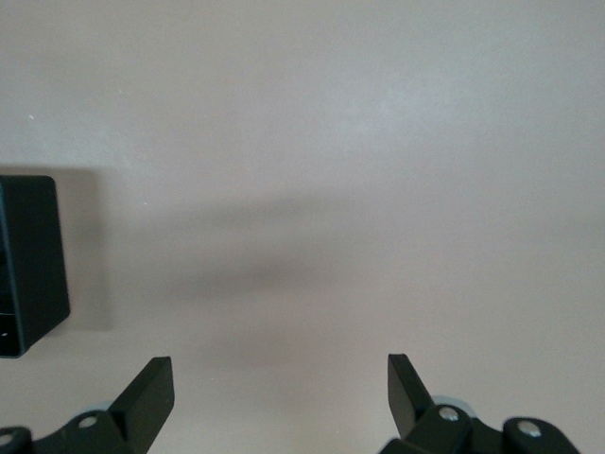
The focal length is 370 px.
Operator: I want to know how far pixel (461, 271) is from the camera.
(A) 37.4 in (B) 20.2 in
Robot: (B) 20.2 in
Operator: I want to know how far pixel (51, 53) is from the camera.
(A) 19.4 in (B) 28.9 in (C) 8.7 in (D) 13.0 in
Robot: (A) 19.4 in
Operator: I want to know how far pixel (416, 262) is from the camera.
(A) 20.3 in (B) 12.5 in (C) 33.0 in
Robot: (A) 20.3 in
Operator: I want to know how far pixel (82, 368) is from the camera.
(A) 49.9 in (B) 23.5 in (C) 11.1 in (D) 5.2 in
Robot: (B) 23.5 in
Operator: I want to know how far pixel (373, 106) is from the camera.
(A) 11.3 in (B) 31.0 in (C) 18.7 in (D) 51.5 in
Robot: (C) 18.7 in
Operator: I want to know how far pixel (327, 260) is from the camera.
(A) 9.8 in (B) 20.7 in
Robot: (B) 20.7 in
